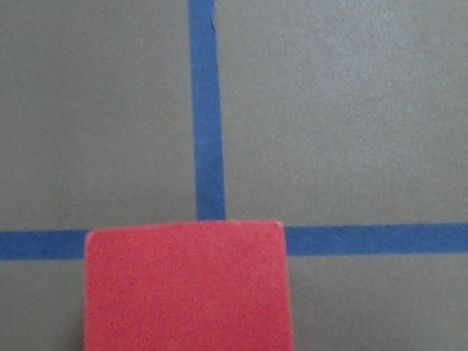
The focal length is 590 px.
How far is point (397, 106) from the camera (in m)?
0.208
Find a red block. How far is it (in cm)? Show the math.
Position in the image: (189, 349)
Opposite edges: (85, 334), (291, 322)
Apparent span = √((291 - 85)² + (334 - 322)²) = 206 px
Physical span ≈ 5.0 cm
Depth = focal length × physical span / apparent span = 590 × 5.0 / 206 = 14.3 cm
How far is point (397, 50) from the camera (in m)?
0.213
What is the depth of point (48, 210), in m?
0.204
